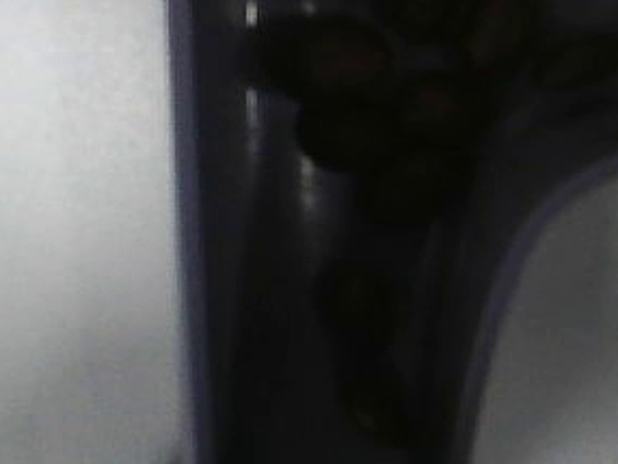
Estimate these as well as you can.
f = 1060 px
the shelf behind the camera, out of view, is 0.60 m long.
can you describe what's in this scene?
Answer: it's a dim, blurry view of a dark area with several dark, rounded shapes in it. there's a pale grey surface along the left and another greyish area with a curved edge at the lower right.
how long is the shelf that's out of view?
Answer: the shelf is 0.60 m long.
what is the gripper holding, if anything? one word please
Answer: nothing
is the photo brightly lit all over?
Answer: no, much of it is very dark
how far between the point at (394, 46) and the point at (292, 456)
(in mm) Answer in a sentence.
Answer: Going straight from the point at (394, 46) to the point at (292, 456) covers 47 millimeters.
